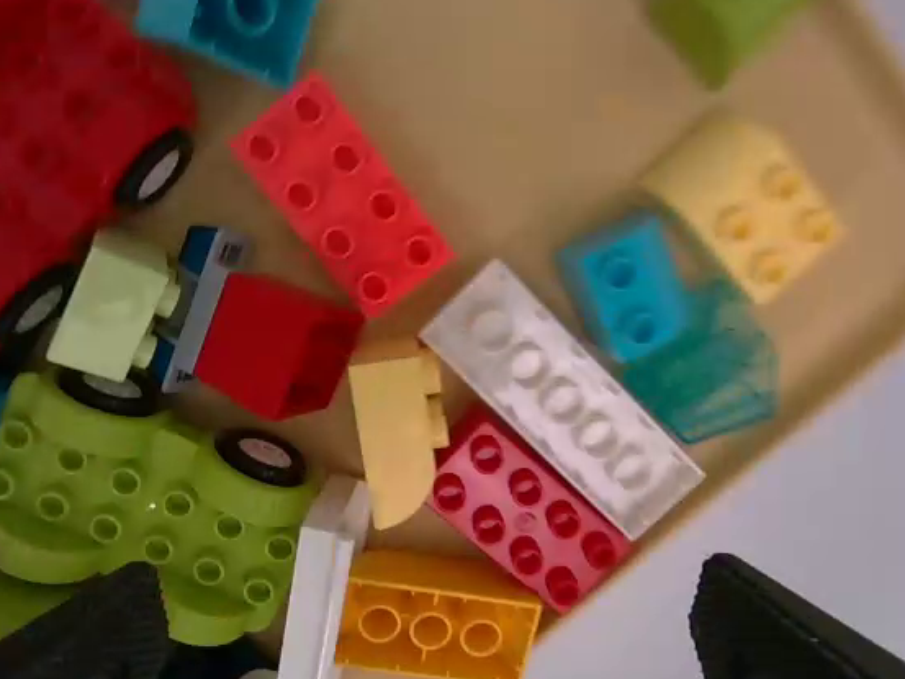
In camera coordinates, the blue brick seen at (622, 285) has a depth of one hundred seventy-four millimetres.
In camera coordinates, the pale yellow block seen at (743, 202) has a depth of one hundred eighty-two millimetres.
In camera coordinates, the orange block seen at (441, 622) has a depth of two hundred four millimetres.
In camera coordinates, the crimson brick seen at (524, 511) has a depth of one hundred ninety-seven millimetres.
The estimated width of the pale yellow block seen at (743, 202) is thirty-six millimetres.
